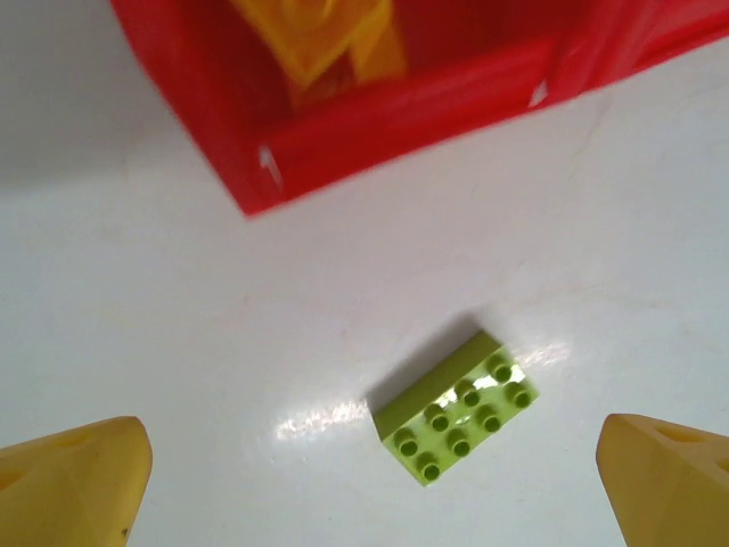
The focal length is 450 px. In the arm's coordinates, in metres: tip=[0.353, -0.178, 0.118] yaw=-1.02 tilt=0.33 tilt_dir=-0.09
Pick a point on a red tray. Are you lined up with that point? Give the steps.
Red tray: at (492, 62)
Going straight down, the gripper lands at: (324, 316)
Gap right in the picture ~ 0.049 m
Gap up in the picture ~ 0.089 m
Picture right, in the arm's axes = (cos(yaw), sin(yaw)) = (cos(-1.02), sin(-1.02)) = (0.523, -0.852)
Picture up, in the arm's axes = (-sin(yaw), cos(yaw)) = (0.852, 0.523)
Move = gap right * picture right + gap up * picture up = 0.049 * (0.523, -0.852) + 0.089 * (0.852, 0.523) = (0.101, 0.005) m
Target = tip + move = (0.353, -0.178) + (0.101, 0.005) = (0.454, -0.173) m
Length of the move = sqrt(0.101**2 + 0.005**2) = 0.101 m
Lined up (within 0.02 m)? 0.101 >= 0.02, so no
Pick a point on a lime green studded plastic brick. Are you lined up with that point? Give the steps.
Lime green studded plastic brick: at (476, 388)
Going straight down, the gripper lands at: (324, 316)
Gap right in the picture ~ 0.060 m
Gap up in the picture ~ -0.029 m
Picture right, in the arm's axes = (cos(yaw), sin(yaw)) = (cos(-1.02), sin(-1.02)) = (0.523, -0.852)
Picture up, in the arm's axes = (-sin(yaw), cos(yaw)) = (0.852, 0.523)
Move = gap right * picture right + gap up * picture up = 0.060 * (0.523, -0.852) + (-0.029) * (0.852, 0.523) = (0.007, -0.066) m
Target = tip + move = (0.353, -0.178) + (0.007, -0.066) = (0.360, -0.244) m
Length of the move = sqrt(0.007**2 + (-0.066)**2) = 0.066 m
Lined up (within 0.02 m)? 0.066 >= 0.02, so no
